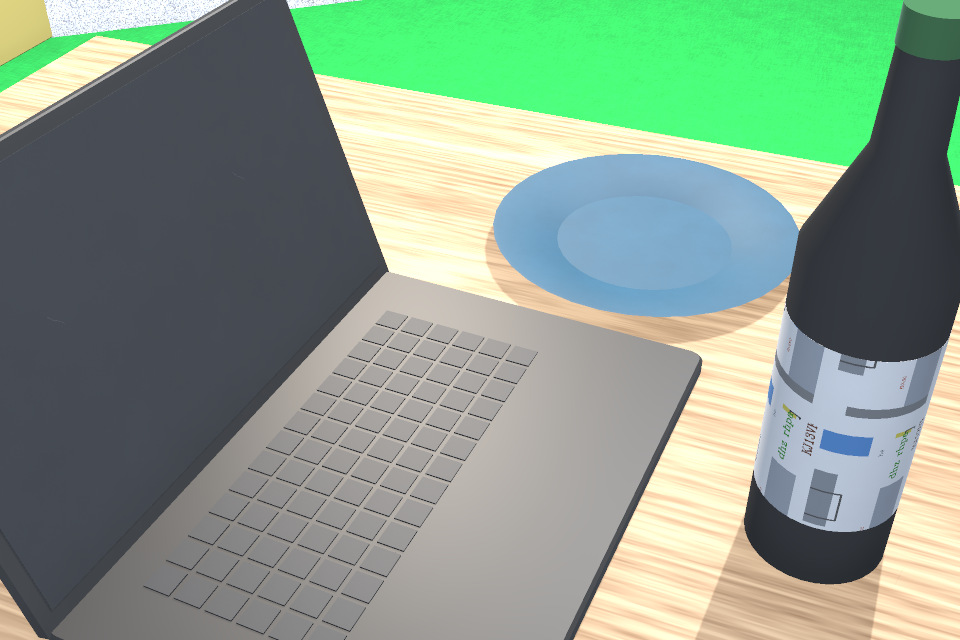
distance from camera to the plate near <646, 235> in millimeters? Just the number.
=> 869
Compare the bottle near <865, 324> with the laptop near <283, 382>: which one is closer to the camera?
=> bottle
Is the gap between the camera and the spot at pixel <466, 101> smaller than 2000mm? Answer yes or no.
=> Yes.
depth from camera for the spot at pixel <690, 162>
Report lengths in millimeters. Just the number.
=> 936
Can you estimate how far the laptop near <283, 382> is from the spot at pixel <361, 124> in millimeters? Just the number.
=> 378
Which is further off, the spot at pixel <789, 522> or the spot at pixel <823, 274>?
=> spot at pixel <789, 522>
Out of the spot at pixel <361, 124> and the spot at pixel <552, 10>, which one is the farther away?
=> spot at pixel <552, 10>
